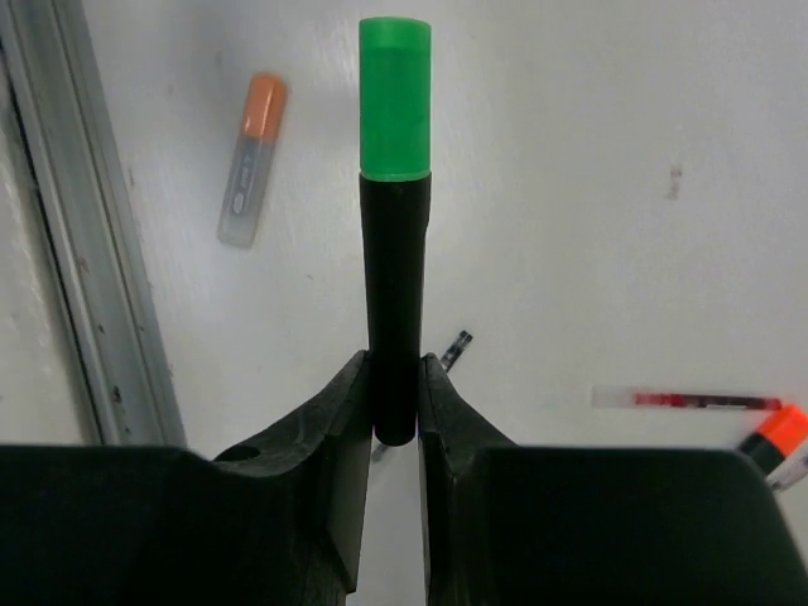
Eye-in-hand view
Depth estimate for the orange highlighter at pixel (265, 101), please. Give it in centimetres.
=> ~33.1 centimetres
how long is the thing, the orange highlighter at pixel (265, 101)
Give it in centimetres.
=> ~11.7 centimetres
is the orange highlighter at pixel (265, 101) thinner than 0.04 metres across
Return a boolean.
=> true
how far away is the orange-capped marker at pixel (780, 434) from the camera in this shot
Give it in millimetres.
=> ~354 millimetres
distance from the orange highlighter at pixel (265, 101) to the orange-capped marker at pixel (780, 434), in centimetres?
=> ~43.2 centimetres
